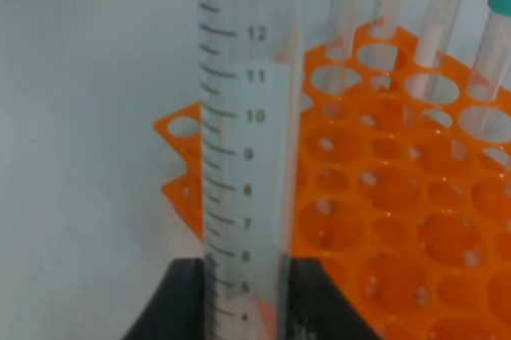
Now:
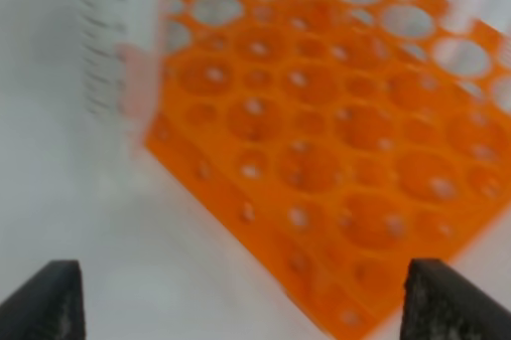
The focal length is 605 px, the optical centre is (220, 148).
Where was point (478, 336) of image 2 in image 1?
on the gripper
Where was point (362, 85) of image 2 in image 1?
[444, 191]
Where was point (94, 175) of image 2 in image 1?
[151, 275]
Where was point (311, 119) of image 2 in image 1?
[391, 227]
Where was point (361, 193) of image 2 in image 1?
[453, 316]
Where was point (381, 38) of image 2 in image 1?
[461, 141]
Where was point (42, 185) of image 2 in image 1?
[97, 284]
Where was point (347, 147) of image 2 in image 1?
[433, 261]
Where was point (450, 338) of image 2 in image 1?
on the gripper
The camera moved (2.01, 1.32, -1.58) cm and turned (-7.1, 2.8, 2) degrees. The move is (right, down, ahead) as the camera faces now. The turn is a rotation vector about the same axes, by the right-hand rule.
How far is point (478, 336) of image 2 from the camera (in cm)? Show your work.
Match in image 1: it moves with the camera, so can't triangulate
Estimated depth ≈ 9.0 cm
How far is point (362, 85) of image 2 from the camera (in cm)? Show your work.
Match in image 1: (444, 191)
Lens distortion: small
Corrected for the turn = (444, 191) rotated by (7.1, -2.8, -2) degrees = (411, 109)
Disparity in x = 411 − 362 = 49 px
Pixels from centre = 411 − 220 = 191 px
Depth = (focal length × move right − pixels from centre × move ahead) / disparity = (605 × 2.01 − 191 × (-1.58)) / 49 = (1216.05 − (-301.78)) / 49 = 1517.83 / 49 = 31.0 cm
